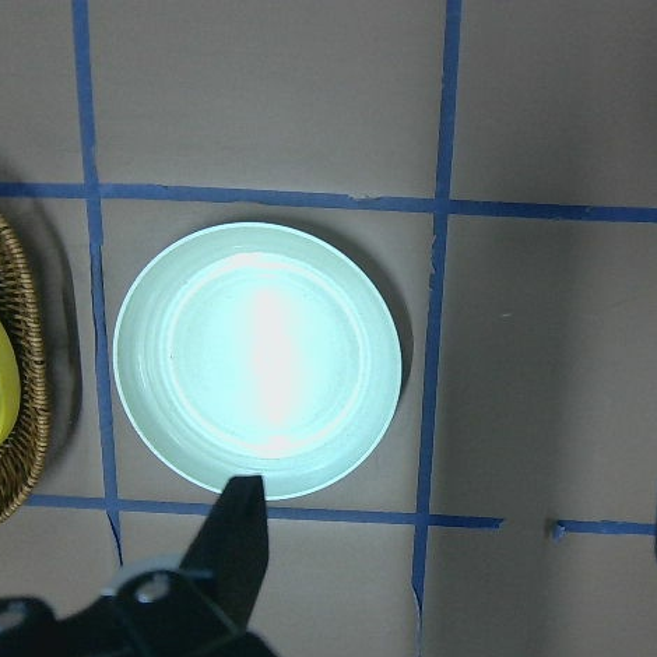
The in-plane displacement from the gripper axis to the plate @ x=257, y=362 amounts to 13.0 cm left and 4.6 cm down.
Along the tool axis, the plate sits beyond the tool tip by 30.1 cm.
